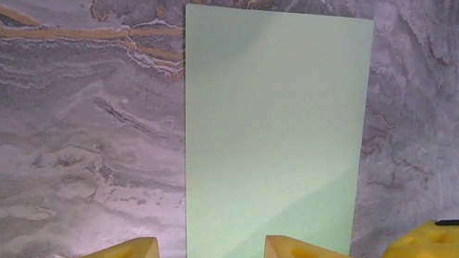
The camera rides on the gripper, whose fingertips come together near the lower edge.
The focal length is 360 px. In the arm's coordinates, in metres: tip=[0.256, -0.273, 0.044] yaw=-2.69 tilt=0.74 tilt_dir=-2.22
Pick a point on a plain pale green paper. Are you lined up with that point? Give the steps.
Plain pale green paper: at (277, 78)
Where the gripper would land if it went straight down: (150, 218)
Error right in the image ≈ 0.057 m
Error up in the image ≈ 0.045 m
Image right, in the arm's axes = (cos(yaw), sin(yaw)) = (cos(-2.69), sin(-2.69)) = (-0.900, -0.436)
Image up, in the arm's axes = (-sin(yaw), cos(yaw)) = (0.436, -0.900)
Move = error right * image right + error up * image up = 0.057 * (-0.900, -0.436) + 0.045 * (0.436, -0.900) = (-0.032, -0.065) m
New position = tip + move = (0.256, -0.273) + (-0.032, -0.065) = (0.224, -0.338) m
Distance to move = sqrt((-0.032)^2 + (-0.065)^2) = 0.072 m
Lined up (within 0.02 m)? 0.072 >= 0.02, so no
